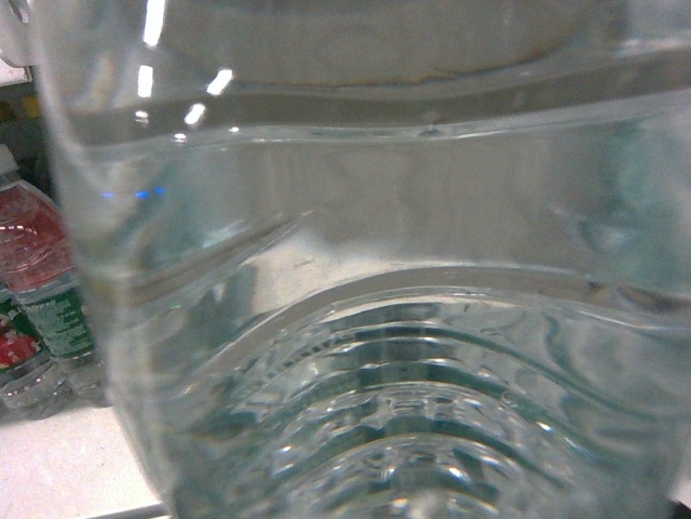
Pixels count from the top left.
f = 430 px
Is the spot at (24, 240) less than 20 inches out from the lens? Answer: Yes
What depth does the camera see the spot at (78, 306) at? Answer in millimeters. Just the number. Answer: 329
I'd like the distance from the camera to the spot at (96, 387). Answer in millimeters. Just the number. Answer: 360
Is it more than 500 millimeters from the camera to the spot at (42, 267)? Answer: No
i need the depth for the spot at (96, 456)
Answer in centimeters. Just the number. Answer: 32.7
